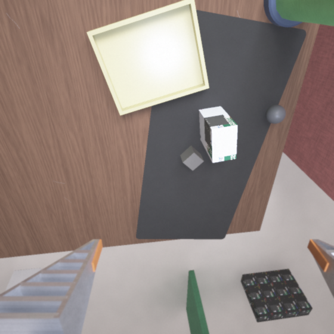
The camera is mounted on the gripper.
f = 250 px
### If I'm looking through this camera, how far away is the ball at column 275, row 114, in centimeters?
49.2 centimeters

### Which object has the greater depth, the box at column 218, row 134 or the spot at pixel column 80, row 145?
the spot at pixel column 80, row 145

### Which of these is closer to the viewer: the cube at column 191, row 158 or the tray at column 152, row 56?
the tray

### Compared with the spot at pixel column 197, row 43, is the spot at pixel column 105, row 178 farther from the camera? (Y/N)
Y

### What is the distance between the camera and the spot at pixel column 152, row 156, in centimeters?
55.1 centimeters

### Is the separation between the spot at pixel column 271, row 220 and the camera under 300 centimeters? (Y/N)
Y

